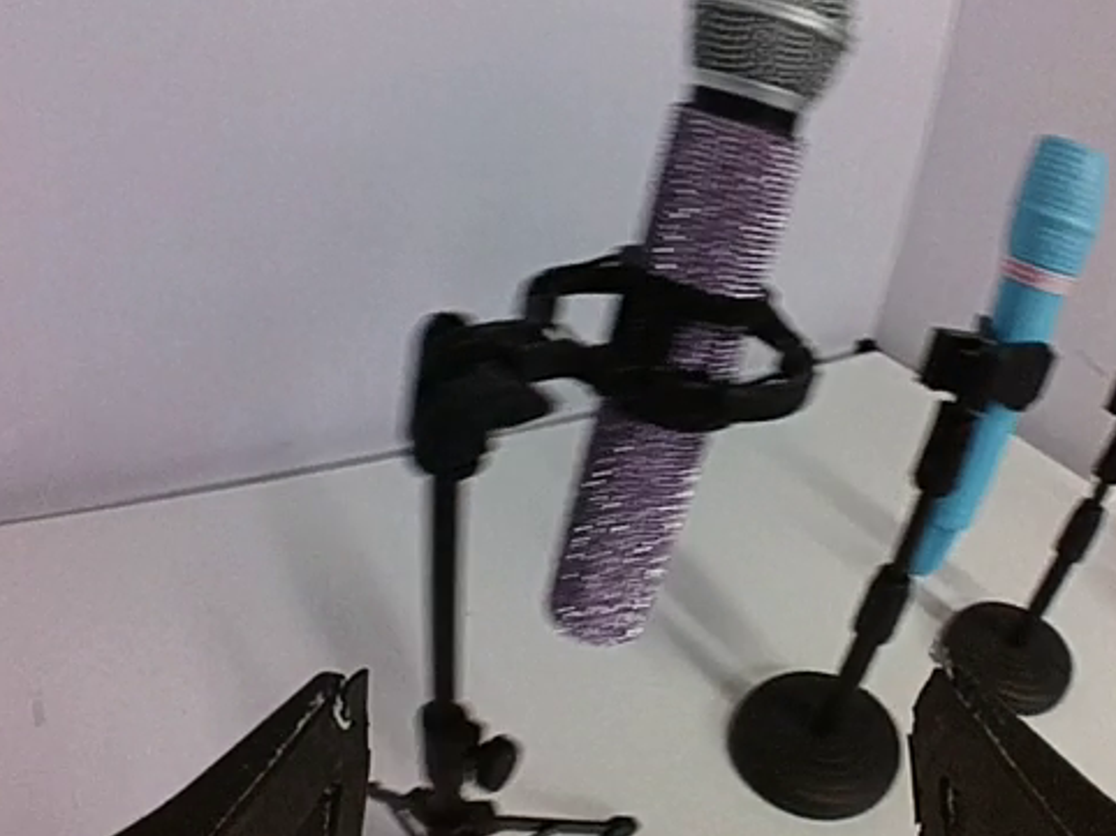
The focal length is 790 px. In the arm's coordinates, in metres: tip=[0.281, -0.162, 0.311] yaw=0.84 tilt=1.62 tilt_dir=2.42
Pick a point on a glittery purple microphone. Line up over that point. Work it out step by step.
Glittery purple microphone: pixel (688, 355)
Where the gripper would land: below the image
Offset right in the image ≈ 0.016 m
Offset up in the image ≈ 0.144 m
Image right, in the arm's axes = (cos(yaw), sin(yaw)) = (cos(0.84), sin(0.84)) = (0.667, 0.745)
Image up, in the arm's axes = (-sin(yaw), cos(yaw)) = (-0.745, 0.667)
Move = offset right · image right + offset up · image up = 0.016 · (0.667, 0.745) + 0.144 · (-0.745, 0.667) = (-0.097, 0.108) m
Target = tip + move = (0.281, -0.162) + (-0.097, 0.108) = (0.184, -0.054) m
Distance to move = √((-0.097)² + 0.108²) = 0.145 m
Lined up already (within 0.02 m)? 0.145 ≥ 0.02, so no
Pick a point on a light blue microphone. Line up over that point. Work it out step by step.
Light blue microphone: pixel (1012, 332)
Where the gripper would land: below the image
Offset right in the image ≈ 0.181 m
Offset up in the image ≈ 0.252 m
Image right, in the arm's axes = (cos(yaw), sin(yaw)) = (cos(0.84), sin(0.84)) = (0.667, 0.745)
Image up, in the arm's axes = (-sin(yaw), cos(yaw)) = (-0.745, 0.667)
Move = offset right · image right + offset up · image up = 0.181 · (0.667, 0.745) + 0.252 · (-0.745, 0.667) = (-0.067, 0.303) m
Target = tip + move = (0.281, -0.162) + (-0.067, 0.303) = (0.214, 0.141) m
Distance to move = √((-0.067)² + 0.303²) = 0.310 m
Lined up already (within 0.02 m)? 0.310 ≥ 0.02, so no
